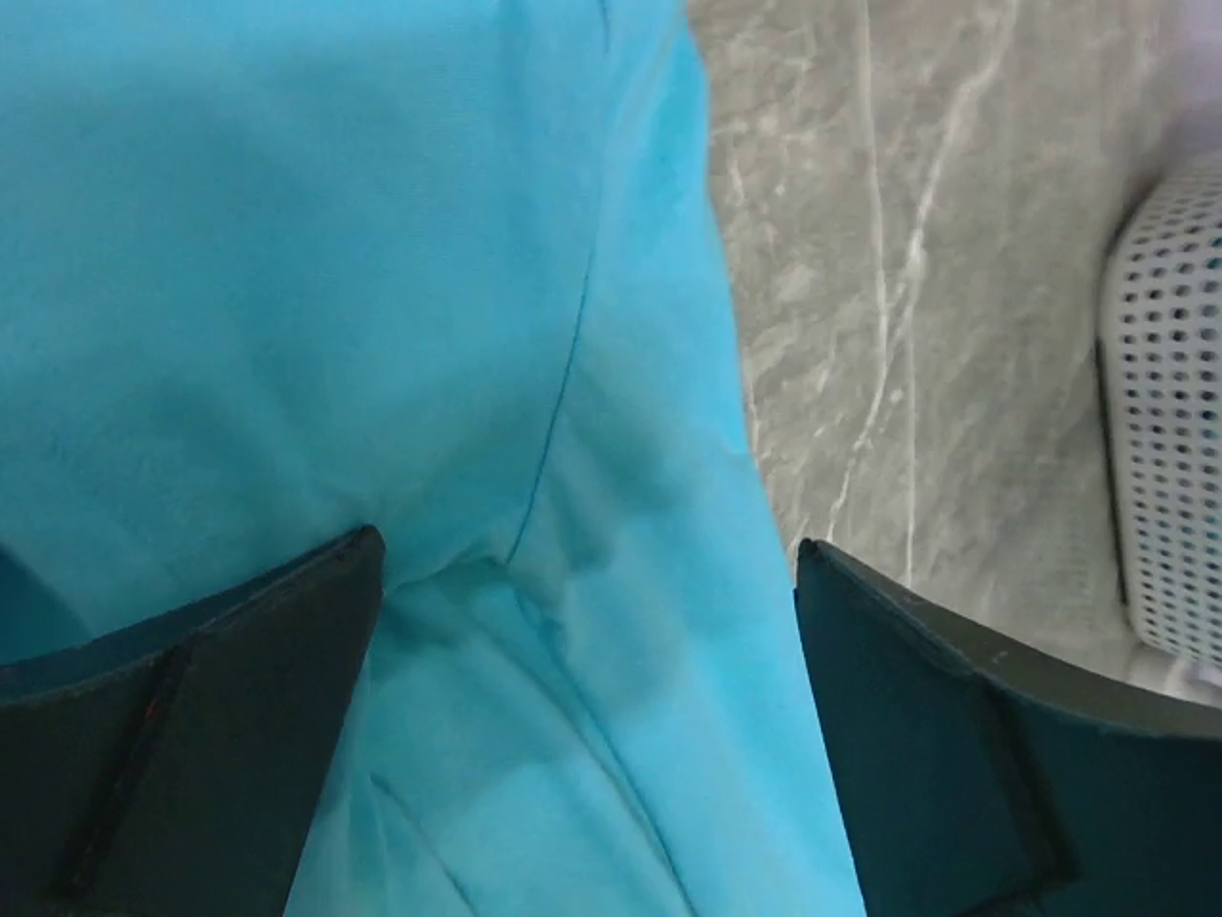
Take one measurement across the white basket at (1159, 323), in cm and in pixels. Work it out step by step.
Real size ≈ 29.9 cm
Edges: (1160, 184), (1160, 648)
Apparent size = 648 − 184 = 464 px
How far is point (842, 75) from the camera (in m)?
0.245
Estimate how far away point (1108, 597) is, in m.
0.487
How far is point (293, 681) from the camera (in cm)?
11.5
